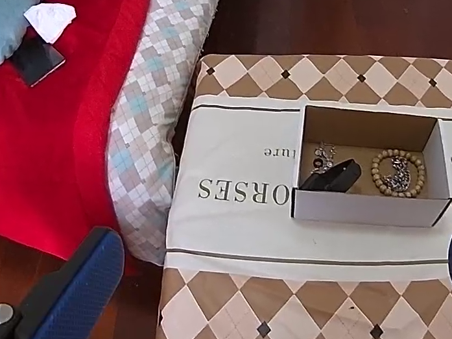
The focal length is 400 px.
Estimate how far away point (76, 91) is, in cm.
52.6
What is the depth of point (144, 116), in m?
0.560
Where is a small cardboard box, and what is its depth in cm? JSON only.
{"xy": [358, 133], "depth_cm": 52.1}
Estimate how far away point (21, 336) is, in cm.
5.8
